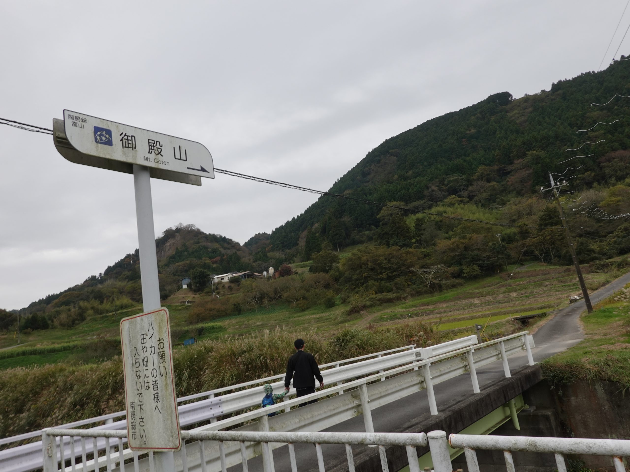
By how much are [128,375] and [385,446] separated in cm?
321

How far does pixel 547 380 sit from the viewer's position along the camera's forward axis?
8.87 m

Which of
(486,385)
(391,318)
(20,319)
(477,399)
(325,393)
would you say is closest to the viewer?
(325,393)

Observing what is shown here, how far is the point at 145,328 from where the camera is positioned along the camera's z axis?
8.42 ft

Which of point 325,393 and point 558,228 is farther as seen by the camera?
point 558,228

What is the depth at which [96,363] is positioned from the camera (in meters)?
12.5

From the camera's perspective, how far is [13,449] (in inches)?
163

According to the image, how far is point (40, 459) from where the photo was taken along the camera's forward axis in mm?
4371

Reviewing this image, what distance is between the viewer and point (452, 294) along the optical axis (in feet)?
164

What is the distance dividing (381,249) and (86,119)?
2415 inches

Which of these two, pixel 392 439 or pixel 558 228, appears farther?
pixel 558 228

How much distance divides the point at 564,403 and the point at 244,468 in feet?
27.0

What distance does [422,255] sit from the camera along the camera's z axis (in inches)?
2499

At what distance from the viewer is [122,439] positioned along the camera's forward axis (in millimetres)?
3336

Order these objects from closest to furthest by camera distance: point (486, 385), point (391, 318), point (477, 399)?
point (477, 399) < point (486, 385) < point (391, 318)

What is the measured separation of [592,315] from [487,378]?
16006 mm

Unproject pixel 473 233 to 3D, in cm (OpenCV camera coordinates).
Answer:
(2502, -37, 6381)

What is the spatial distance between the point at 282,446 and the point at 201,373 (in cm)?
400

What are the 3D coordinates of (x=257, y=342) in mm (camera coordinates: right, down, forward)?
(-1482, 2733, 10406)

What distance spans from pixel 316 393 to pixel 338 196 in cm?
822

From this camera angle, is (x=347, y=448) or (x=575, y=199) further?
(x=575, y=199)

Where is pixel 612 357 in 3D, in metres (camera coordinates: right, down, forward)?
(6.19, 2.53, 8.42)

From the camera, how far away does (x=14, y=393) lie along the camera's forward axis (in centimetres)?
958
